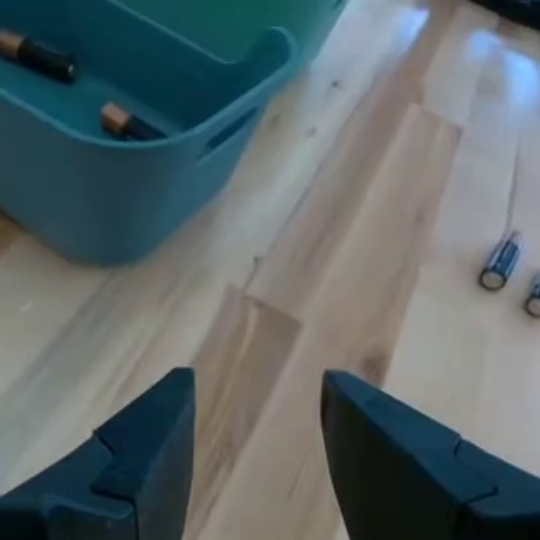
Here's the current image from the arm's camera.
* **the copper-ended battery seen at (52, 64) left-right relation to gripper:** Left.
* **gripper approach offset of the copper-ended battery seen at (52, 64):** 24.8 centimetres.
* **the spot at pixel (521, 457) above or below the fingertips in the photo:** Below.
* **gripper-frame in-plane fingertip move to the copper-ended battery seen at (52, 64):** Left 10.4 centimetres, up 8.1 centimetres.
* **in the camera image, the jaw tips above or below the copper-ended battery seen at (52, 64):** Below.
